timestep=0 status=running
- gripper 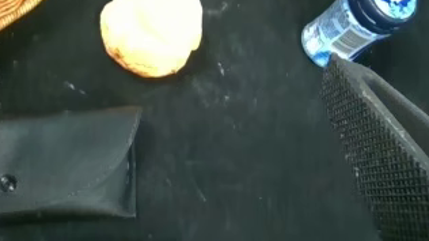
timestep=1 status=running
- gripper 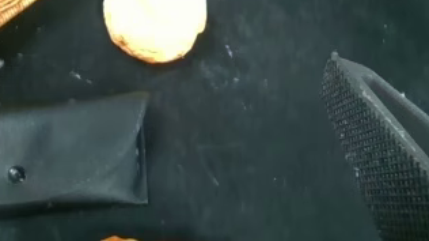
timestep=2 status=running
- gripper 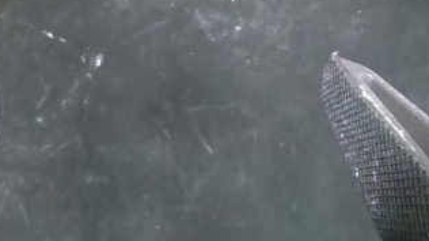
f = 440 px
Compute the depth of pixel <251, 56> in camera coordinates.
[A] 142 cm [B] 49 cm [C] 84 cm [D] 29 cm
[D]
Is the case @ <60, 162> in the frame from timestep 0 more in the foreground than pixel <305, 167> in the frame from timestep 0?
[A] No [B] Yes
[B]
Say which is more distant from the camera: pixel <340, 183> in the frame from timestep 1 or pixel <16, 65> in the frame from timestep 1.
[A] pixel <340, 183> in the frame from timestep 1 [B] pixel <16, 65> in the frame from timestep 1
[A]
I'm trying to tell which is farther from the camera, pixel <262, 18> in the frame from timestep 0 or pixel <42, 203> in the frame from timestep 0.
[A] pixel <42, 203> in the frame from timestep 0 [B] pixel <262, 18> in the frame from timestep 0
[B]
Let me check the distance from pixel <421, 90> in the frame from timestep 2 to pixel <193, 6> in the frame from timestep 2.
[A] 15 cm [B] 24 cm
[A]
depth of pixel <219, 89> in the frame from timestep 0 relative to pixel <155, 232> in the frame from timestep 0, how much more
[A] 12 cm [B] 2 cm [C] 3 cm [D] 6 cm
[D]
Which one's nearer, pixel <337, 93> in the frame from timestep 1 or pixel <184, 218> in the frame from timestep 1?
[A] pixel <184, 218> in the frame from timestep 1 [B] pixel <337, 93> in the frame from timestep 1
[B]
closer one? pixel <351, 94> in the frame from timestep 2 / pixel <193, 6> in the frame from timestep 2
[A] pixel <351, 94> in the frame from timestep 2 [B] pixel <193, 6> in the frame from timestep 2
[A]
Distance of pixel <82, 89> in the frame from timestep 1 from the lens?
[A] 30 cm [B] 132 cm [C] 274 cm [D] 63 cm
[A]
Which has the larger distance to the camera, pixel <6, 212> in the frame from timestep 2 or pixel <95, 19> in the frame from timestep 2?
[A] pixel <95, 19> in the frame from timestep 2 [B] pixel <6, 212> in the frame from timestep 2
[A]
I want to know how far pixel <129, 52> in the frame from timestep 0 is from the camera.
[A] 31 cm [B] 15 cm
[A]
